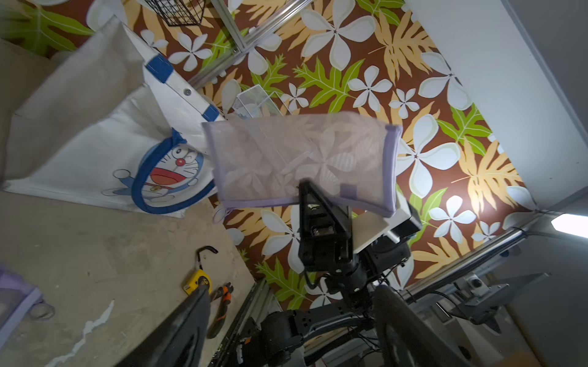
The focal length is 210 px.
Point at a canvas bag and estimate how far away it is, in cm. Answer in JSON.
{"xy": [107, 144], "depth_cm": 30.3}
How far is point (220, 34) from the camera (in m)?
0.681
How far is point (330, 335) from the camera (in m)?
0.737
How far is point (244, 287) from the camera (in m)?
0.648
